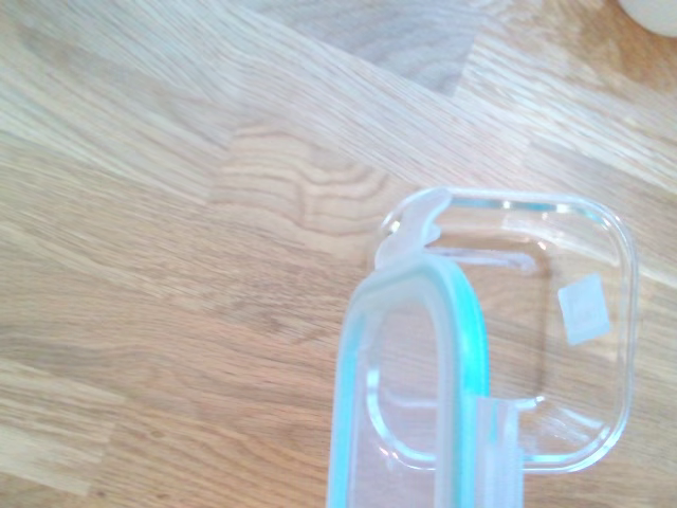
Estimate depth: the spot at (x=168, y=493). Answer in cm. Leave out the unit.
31.2
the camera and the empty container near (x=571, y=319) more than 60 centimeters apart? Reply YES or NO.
NO
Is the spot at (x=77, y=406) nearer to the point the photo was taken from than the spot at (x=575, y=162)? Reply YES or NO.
YES
